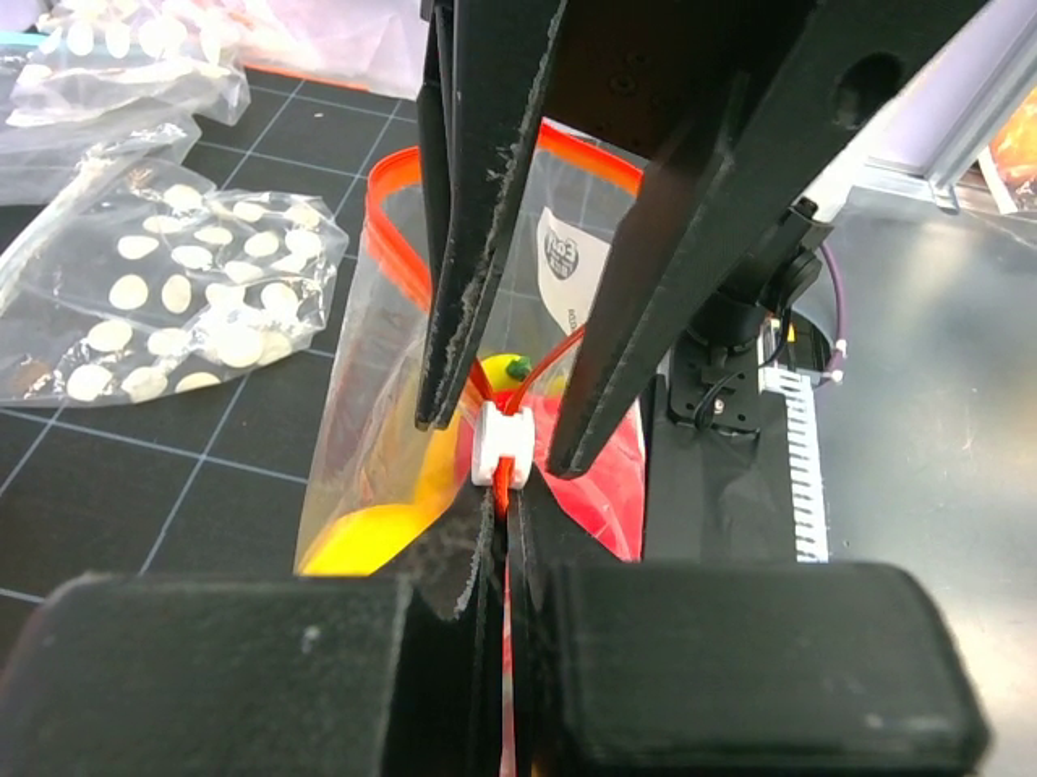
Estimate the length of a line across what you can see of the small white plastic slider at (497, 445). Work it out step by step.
True span ≈ 1.1 cm
Endpoints: (473, 442), (533, 450)
Span in the image = √((533 − 473)² + (450 − 442)²) = 61 px
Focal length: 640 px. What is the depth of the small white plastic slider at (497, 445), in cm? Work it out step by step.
Depth = focal length × true span ÷ span in the image = 640 × 1.1 ÷ 61 = 11.5 cm
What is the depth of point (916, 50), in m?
0.082
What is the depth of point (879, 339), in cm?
55.7
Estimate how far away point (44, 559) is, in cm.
37.7
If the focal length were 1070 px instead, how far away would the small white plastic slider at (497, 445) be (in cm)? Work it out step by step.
Depth = focal length × true span ÷ span in the image = 1070 × 1.1 ÷ 61 = 19.3 cm
